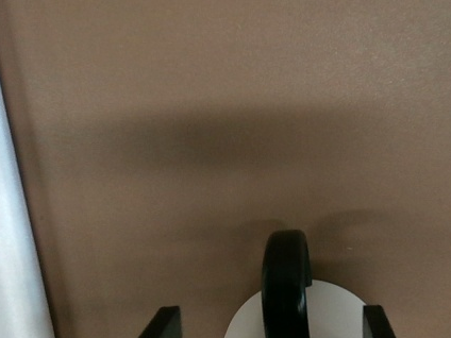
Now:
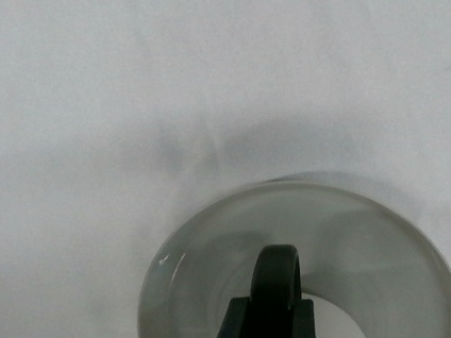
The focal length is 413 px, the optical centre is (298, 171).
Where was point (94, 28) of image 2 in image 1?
out of view
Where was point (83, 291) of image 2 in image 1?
out of view
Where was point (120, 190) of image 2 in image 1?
out of view
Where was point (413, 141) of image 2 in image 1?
out of view
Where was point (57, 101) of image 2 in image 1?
out of view
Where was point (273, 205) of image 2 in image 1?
out of view
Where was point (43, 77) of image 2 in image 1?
out of view
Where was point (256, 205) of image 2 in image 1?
out of view
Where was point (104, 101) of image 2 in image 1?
out of view
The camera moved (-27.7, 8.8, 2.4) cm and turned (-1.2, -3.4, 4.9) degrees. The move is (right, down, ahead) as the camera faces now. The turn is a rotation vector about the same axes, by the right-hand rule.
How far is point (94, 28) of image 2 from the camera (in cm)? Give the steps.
In image 1: out of view, so can't triangulate
Estimated depth ≈ 22.4 cm
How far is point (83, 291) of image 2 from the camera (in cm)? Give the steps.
In image 1: out of view, so can't triangulate
Estimated depth ≈ 25.6 cm
